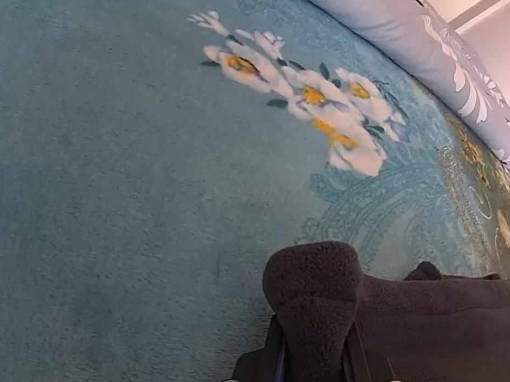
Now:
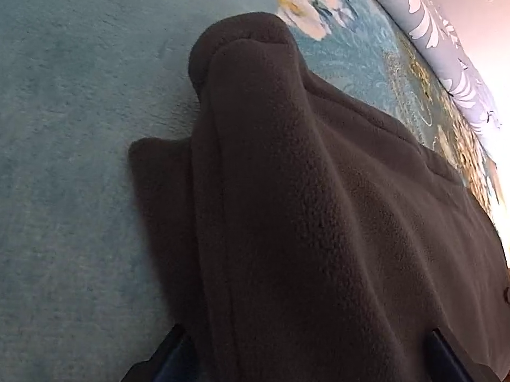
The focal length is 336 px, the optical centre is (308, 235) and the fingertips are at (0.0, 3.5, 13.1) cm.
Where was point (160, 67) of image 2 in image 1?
[219, 297]
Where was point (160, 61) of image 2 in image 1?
[217, 288]
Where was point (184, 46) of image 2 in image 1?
[239, 256]
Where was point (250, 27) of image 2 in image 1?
[313, 276]
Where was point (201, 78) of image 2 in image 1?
[277, 335]
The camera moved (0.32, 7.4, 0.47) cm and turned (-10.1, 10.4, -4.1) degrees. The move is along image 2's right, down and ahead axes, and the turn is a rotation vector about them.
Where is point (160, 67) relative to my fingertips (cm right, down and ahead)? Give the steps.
In image 1: (219, 297)
Lens distortion: too large to triangulate
Depth by eye ≈ 12.4 cm
Right of the camera ≈ -6.5 cm
Down from the camera ≈ -7.4 cm
From the fingertips = (right, down, depth) - fingertips = (-6.5, -7.4, 12.4) - (0.0, 3.5, 13.1) = (-6.5, -10.9, -0.7) cm
Is that point where the fingertips would close? no
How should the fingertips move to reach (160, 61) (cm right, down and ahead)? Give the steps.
In image 1: (217, 288)
Lens distortion: too large to triangulate
Depth by eye ≈ 12.5 cm
Right of the camera ≈ -6.6 cm
Down from the camera ≈ -7.8 cm
From the fingertips = (right, down, depth) - fingertips = (-6.6, -7.8, 12.5) - (0.0, 3.5, 13.1) = (-6.6, -11.3, -0.6) cm
Is that point where the fingertips would close? no
